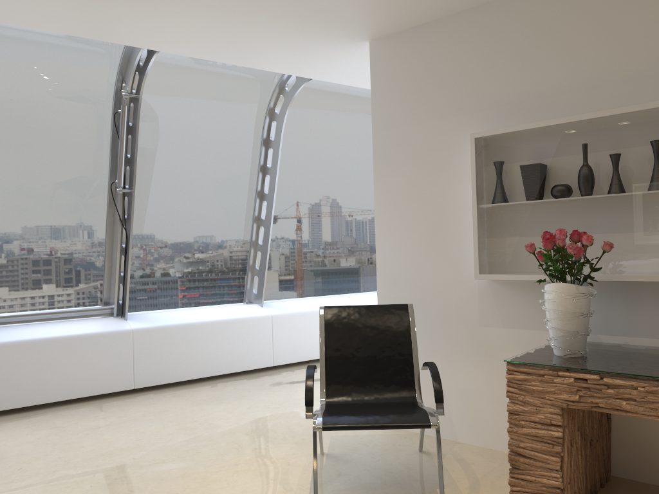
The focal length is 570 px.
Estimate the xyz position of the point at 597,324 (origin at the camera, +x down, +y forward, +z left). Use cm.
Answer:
(45, 328, -154)

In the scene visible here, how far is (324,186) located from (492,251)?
3719mm

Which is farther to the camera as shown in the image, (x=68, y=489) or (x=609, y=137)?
(x=68, y=489)

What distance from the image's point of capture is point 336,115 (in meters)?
6.74

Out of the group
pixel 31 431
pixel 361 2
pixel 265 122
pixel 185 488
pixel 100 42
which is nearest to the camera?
pixel 185 488

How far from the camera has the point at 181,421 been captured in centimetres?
455

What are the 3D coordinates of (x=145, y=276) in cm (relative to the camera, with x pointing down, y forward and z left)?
(31, 599, 193)

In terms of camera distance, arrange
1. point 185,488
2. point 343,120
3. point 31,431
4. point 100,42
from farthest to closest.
point 343,120 → point 100,42 → point 31,431 → point 185,488

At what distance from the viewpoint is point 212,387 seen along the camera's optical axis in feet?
18.6

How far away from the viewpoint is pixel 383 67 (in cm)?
424

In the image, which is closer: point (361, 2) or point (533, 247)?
point (533, 247)

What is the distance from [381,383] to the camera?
354 centimetres

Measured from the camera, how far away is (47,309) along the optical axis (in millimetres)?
5506

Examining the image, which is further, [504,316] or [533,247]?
[504,316]

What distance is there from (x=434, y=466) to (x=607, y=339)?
126cm

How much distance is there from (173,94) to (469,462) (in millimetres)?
4255

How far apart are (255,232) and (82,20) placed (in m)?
3.19

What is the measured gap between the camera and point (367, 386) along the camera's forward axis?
139 inches

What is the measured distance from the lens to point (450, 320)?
390 centimetres

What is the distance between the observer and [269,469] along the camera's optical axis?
3478 mm

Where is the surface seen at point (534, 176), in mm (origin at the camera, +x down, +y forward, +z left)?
(-412, 3336, -1198)

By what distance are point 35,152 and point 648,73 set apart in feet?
15.7

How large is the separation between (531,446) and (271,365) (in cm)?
398
